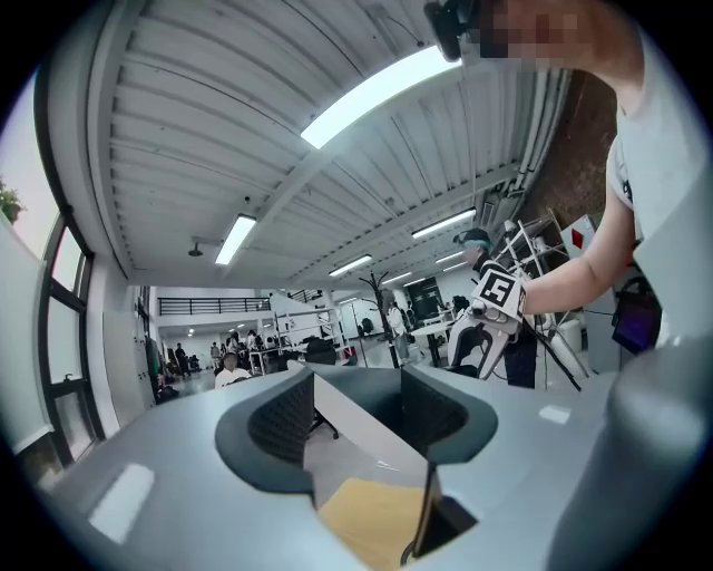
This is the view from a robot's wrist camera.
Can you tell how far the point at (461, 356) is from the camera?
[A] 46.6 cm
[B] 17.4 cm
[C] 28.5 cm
[C] 28.5 cm
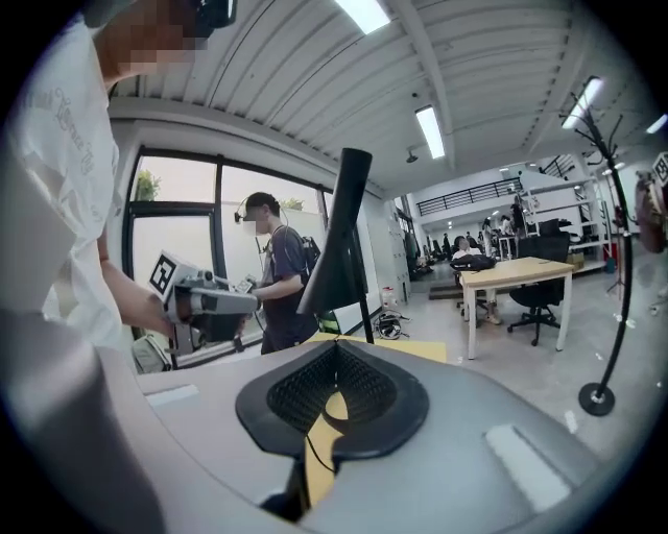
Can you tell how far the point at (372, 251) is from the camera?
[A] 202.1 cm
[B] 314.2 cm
[B] 314.2 cm
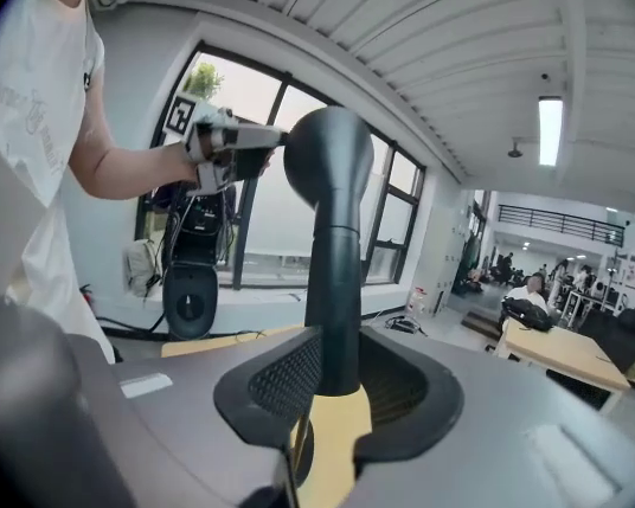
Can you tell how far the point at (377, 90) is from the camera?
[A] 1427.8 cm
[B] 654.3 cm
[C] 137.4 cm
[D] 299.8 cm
[C] 137.4 cm
